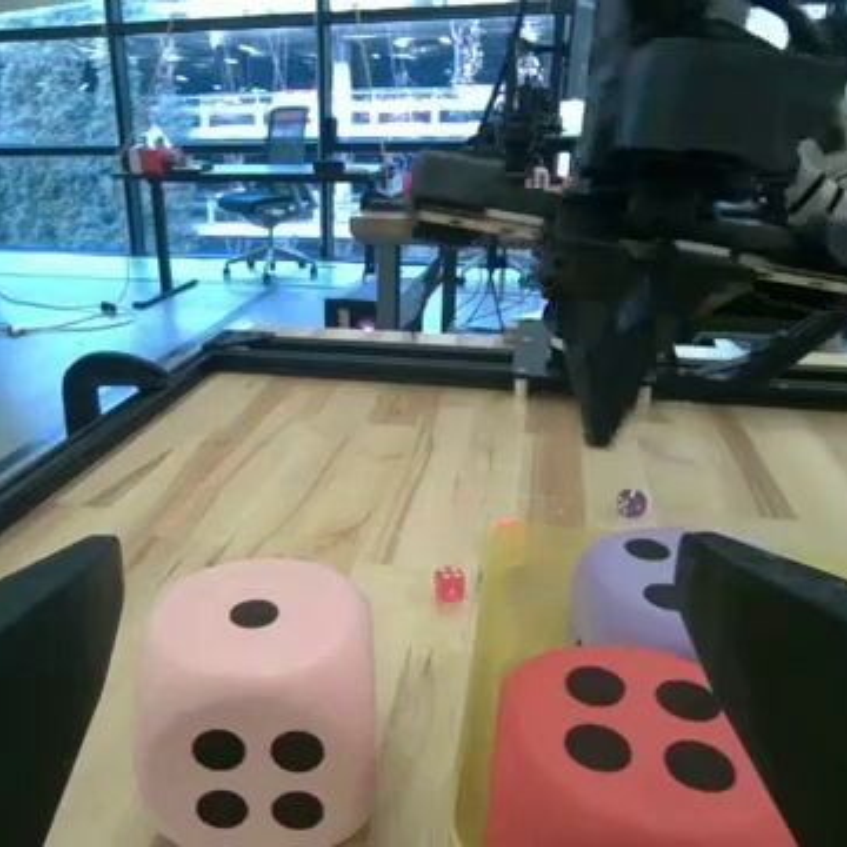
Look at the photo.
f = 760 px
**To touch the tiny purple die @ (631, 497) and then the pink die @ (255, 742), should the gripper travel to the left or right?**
Left.

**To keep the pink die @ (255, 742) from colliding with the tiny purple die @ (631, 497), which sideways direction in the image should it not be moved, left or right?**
Right.

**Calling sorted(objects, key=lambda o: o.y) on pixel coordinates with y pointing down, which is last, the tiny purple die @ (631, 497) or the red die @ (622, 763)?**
The red die.

